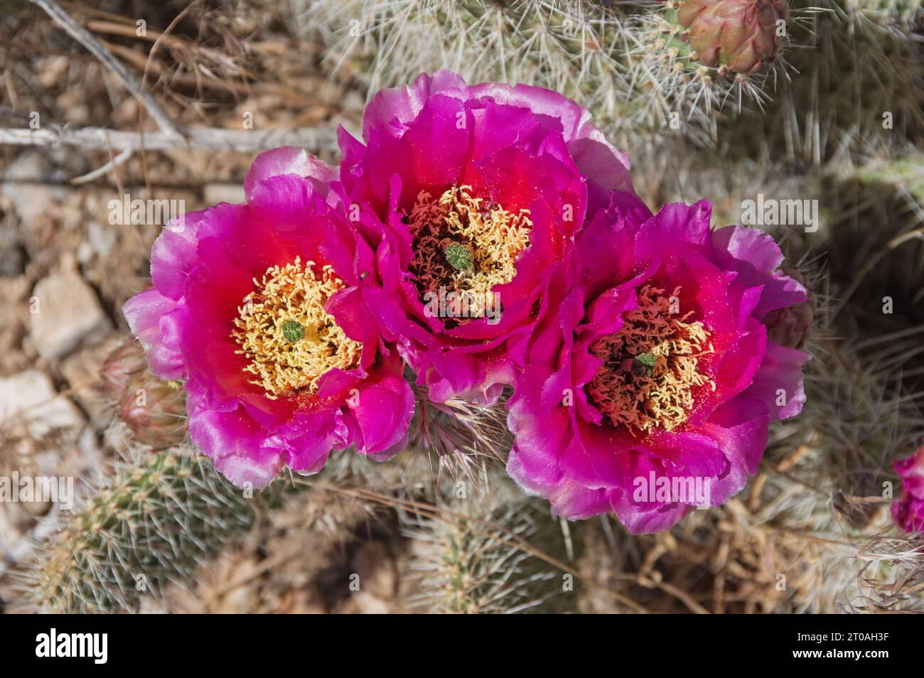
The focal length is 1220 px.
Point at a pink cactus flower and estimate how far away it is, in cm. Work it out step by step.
Pixel: (273, 325)
Endpoints: (253, 165), (311, 472)
Span in pixels = sqrt((311 - 253)^2 + (472 - 165)^2) = 312 px
Physical span: about 6.5 cm
Distance = focal length * physical span / span in pixels = 1220 * 6.5 / 312 = 25.4 cm
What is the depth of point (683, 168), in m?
0.365
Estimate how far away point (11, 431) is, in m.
0.370
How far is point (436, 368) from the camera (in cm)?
23.8
